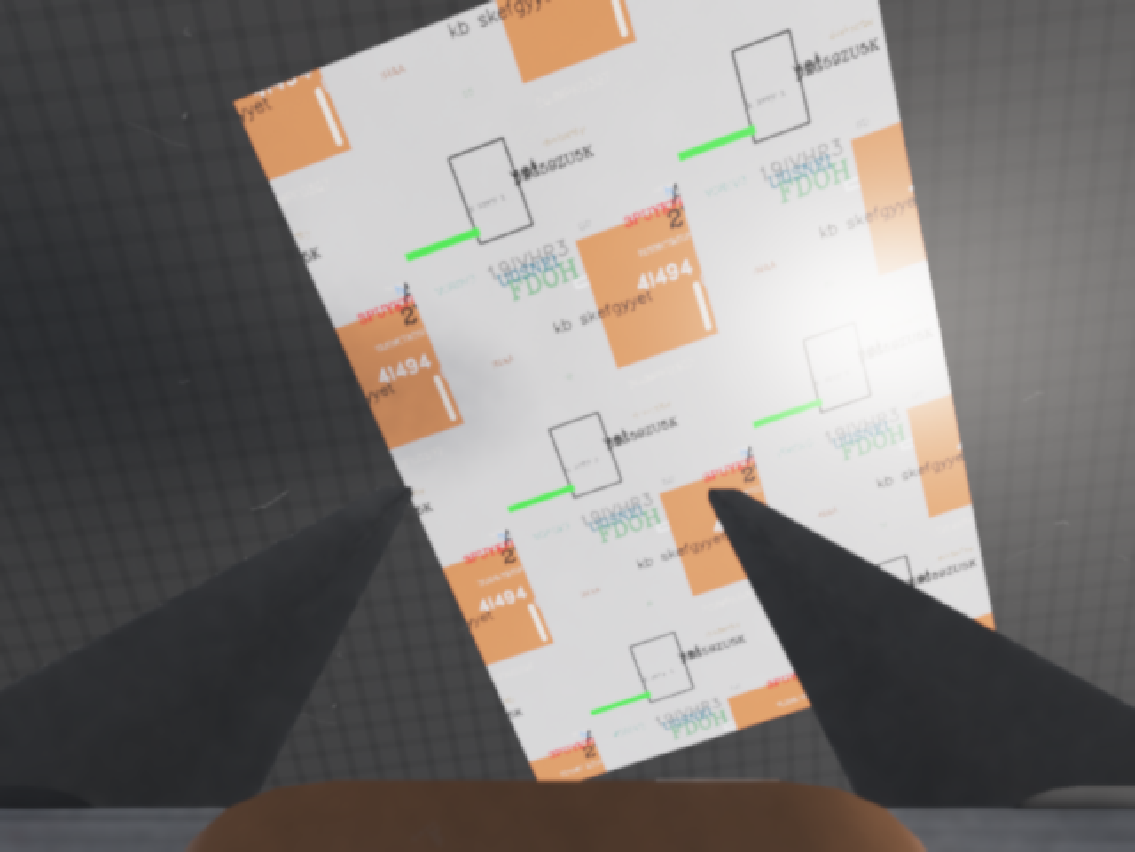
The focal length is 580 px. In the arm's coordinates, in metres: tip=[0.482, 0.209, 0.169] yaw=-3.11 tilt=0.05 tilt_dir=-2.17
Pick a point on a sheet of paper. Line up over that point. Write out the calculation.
Sheet of paper: at (632, 334)
Spot straight below the gripper: (554, 413)
Offset right in the picture ~ 0.029 m
Offset up in the picture ~ 0.030 m
Picture right, in the arm's axes = (cos(yaw), sin(yaw)) = (cos(-3.11), sin(-3.11)) = (-1.000, -0.032)
Picture up, in the arm's axes = (-sin(yaw), cos(yaw)) = (0.032, -1.000)
Move = offset right * picture right + offset up * picture up = 0.029 * (-1.000, -0.032) + 0.030 * (0.032, -1.000) = (-0.028, -0.031) m
Goal = tip + move = (0.482, 0.209) + (-0.028, -0.031) = (0.454, 0.178) m
Distance to move = sqrt((-0.028)**2 + (-0.031)**2) = 0.042 m
Already lined up (within 0.02 m)? 0.042 >= 0.02, so no
